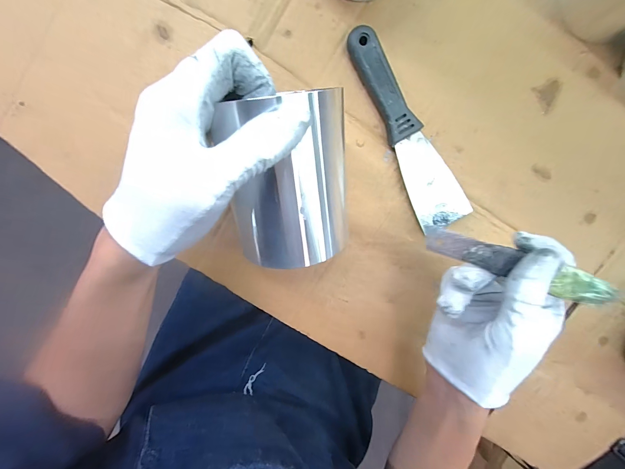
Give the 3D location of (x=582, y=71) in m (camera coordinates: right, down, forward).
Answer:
(0.252, -0.153, 0.266)

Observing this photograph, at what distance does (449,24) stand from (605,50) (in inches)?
6.03

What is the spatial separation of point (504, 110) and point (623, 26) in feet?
0.366

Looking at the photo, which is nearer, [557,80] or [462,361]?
[462,361]

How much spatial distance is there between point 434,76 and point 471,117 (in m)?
0.051

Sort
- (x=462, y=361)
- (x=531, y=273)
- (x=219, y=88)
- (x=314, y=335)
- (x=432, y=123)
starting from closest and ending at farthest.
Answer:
(x=219, y=88) < (x=531, y=273) < (x=462, y=361) < (x=432, y=123) < (x=314, y=335)

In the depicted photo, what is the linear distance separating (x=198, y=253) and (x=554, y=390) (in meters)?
0.412

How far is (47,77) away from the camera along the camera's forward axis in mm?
290

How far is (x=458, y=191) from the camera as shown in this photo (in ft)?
0.878

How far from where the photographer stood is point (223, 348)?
1.173 feet

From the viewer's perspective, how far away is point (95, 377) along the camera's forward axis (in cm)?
21.5

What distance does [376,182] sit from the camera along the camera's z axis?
0.272 meters

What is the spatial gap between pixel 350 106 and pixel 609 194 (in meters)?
0.271

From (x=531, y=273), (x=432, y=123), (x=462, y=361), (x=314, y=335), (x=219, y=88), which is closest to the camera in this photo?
(x=219, y=88)

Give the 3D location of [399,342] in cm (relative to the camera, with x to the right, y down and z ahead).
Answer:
(9.1, 11.2, 29.5)

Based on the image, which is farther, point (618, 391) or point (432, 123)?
point (618, 391)

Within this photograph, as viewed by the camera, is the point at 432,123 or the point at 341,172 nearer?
the point at 341,172

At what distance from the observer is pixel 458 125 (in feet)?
0.878

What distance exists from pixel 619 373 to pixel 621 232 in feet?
0.526

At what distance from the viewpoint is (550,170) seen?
0.278 m

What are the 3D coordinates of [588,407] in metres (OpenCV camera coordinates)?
(0.312, 0.196, 0.322)

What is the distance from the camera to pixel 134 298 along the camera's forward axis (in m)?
0.195

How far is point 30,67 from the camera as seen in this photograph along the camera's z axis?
0.291 m
